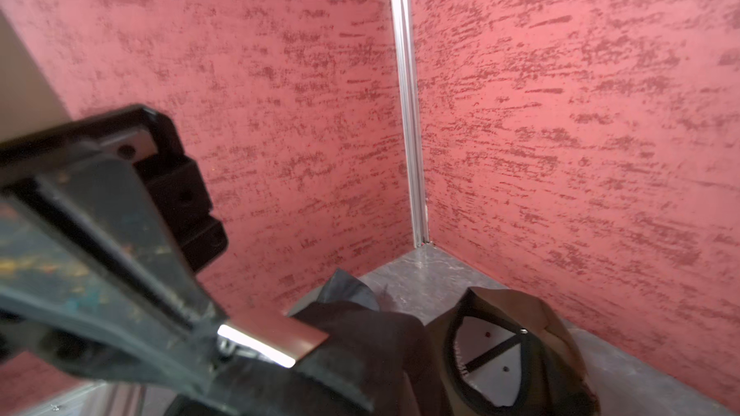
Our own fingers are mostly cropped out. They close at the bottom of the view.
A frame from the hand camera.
[INFO] end effector to the upturned brown cap located at (513, 366) axial: 256 mm
[INFO] L/R of the upturned brown cap located at (513, 366) w.r.t. gripper: right
